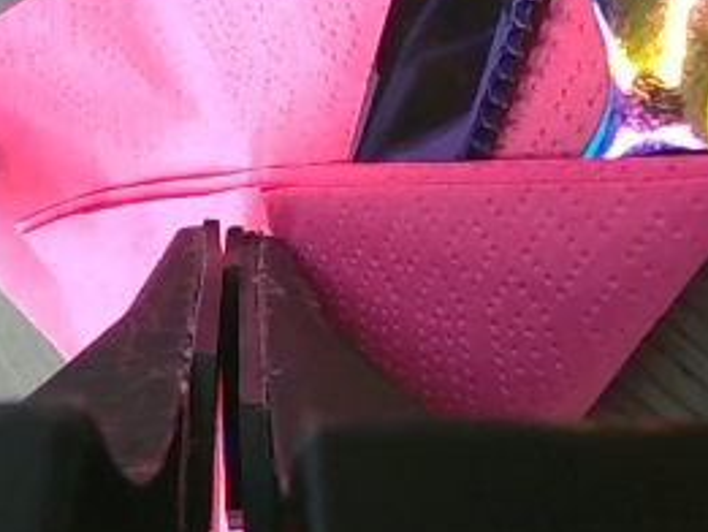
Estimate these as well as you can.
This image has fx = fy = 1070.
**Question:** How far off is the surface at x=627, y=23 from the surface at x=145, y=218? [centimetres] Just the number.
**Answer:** 10.6

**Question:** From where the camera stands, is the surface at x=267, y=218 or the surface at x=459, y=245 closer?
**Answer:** surface at x=459, y=245

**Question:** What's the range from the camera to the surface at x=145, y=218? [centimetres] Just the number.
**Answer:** 17.5

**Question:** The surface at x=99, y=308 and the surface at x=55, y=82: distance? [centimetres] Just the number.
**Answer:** 4.5

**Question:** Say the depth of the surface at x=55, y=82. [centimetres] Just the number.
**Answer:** 17.6

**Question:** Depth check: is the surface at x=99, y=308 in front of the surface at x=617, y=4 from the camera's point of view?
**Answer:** nope

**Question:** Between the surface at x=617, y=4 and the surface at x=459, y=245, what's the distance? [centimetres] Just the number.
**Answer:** 3.3

